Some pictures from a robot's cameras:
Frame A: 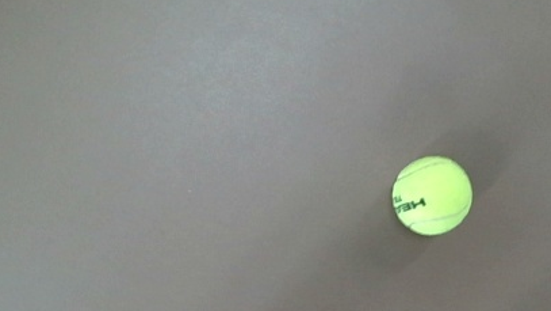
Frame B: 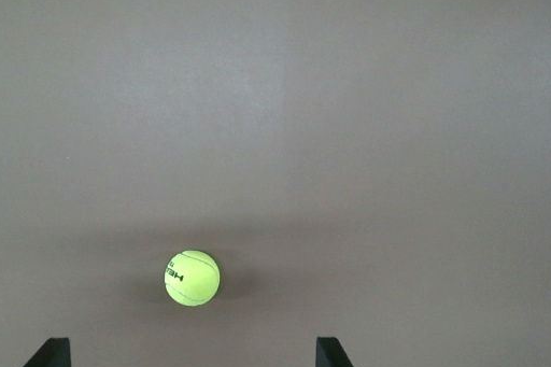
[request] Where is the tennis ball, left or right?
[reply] left
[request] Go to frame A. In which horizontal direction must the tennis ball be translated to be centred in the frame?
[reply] left
